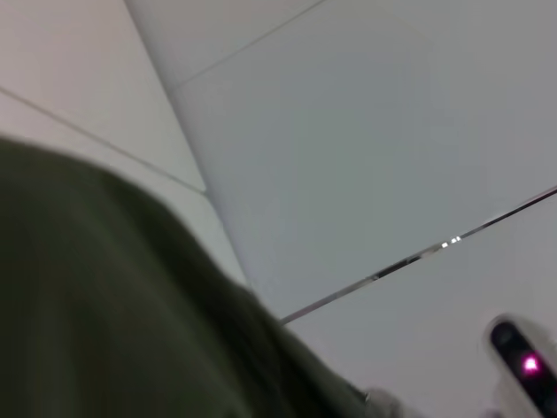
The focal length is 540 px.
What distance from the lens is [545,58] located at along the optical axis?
66.8cm

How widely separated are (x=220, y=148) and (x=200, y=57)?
14.7cm

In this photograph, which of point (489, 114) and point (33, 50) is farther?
point (489, 114)

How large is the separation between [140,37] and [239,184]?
28.4cm

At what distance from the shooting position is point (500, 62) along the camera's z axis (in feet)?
2.235

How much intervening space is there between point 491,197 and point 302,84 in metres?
0.289

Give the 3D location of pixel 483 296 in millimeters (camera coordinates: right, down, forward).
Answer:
(243, 103, 645)

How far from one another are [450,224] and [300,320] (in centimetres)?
22.3

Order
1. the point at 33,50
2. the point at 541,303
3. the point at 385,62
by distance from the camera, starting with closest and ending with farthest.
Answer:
1. the point at 33,50
2. the point at 541,303
3. the point at 385,62

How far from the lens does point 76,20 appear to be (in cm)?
59.6

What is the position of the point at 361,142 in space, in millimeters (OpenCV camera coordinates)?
(110, -88, 713)

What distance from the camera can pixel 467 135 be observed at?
678mm

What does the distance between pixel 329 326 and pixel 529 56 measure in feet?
1.365

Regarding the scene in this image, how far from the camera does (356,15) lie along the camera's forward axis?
0.743 meters

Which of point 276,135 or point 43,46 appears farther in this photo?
point 276,135

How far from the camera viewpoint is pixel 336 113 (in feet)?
2.393

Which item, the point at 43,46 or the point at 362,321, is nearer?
the point at 43,46

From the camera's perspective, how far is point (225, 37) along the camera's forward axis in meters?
0.796

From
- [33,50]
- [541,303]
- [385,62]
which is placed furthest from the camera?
[385,62]

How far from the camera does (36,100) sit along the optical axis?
42.1 centimetres

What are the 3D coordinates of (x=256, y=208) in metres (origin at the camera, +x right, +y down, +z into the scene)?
(-0.030, -0.001, 0.739)

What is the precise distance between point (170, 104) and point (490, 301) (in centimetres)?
51.1

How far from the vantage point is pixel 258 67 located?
774 millimetres
